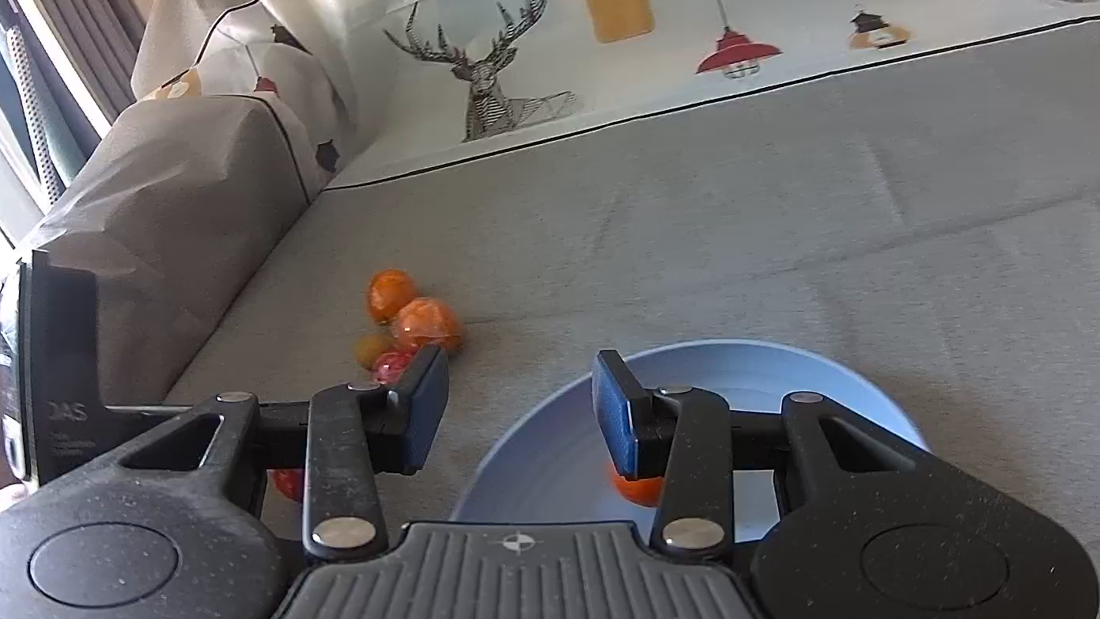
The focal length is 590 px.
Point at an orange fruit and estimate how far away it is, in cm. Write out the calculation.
Pixel: (391, 290)
Edges: (368, 310), (407, 274)
Span in pixels = √((407 - 368)² + (310 - 274)²) = 53 px
Physical span ≈ 3.6 cm
Distance = focal length · physical span / span in pixels = 590 · 3.6 / 53 = 40.1 cm
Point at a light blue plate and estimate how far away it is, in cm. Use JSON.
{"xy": [546, 472], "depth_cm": 25.0}
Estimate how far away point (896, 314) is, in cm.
24.7
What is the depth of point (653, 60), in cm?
53.8
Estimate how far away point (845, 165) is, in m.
0.34
